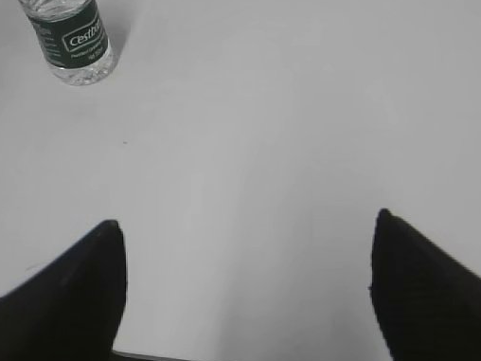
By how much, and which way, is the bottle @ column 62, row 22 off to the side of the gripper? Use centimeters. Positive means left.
14.1
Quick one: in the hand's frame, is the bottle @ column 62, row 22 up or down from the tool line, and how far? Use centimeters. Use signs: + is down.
-1.4
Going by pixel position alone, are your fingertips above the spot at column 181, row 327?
yes
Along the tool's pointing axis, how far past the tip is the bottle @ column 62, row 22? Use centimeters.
28.0
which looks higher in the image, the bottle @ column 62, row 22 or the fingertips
the bottle @ column 62, row 22
